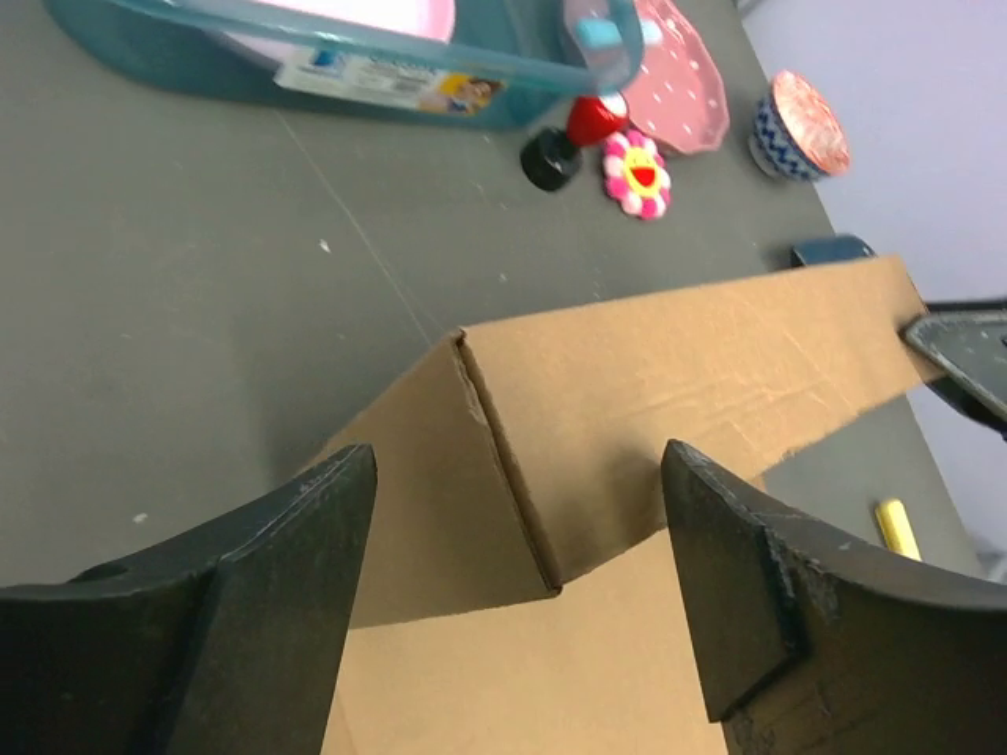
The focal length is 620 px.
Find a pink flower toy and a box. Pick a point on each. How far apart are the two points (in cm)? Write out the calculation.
Pink flower toy: at (638, 181), depth: about 47.5 cm
Box: at (520, 441), depth: about 12.9 cm
Gap across the image: about 19.2 cm
Depth gap = 47.5 - 12.9 = 34.6 cm
Total distance = sqrt(gap across the image^2 + depth gap^2) = sqrt(19.2^2 + 34.6^2) = 39.6 cm
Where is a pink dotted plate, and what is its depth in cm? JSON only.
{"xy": [677, 98], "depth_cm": 56.2}
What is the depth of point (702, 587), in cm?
11.7
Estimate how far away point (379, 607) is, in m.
0.194
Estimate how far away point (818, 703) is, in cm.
7.2
